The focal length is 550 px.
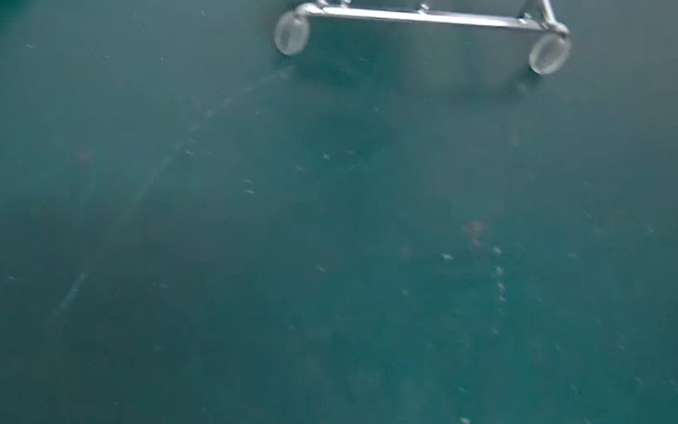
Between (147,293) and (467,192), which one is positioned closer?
(147,293)

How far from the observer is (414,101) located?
24.9 centimetres

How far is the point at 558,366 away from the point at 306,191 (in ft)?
0.36

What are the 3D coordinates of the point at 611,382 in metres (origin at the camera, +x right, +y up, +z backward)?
(0.095, -0.057, -0.222)

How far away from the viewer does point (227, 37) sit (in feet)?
0.77

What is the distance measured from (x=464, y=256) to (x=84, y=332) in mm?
143

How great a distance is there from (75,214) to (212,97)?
72mm

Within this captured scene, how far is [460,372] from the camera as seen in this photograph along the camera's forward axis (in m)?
0.21

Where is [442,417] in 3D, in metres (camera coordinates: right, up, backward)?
(0.033, -0.065, -0.199)

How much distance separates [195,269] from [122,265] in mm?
26

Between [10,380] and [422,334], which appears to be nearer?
[10,380]

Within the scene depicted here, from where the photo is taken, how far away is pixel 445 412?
19.9cm

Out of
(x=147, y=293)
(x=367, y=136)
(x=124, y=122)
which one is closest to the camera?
(x=147, y=293)

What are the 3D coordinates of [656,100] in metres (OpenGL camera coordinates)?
(0.142, 0.049, -0.288)

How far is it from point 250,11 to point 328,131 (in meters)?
0.07

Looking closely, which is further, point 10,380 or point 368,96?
point 368,96

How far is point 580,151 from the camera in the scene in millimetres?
263

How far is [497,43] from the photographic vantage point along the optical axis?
27.6 centimetres

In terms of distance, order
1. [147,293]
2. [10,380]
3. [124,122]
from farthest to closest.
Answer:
1. [124,122]
2. [147,293]
3. [10,380]

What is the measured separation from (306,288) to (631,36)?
0.689ft

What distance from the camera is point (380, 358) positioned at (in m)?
0.20

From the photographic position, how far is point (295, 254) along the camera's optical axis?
0.676 feet

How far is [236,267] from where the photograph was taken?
0.20 metres
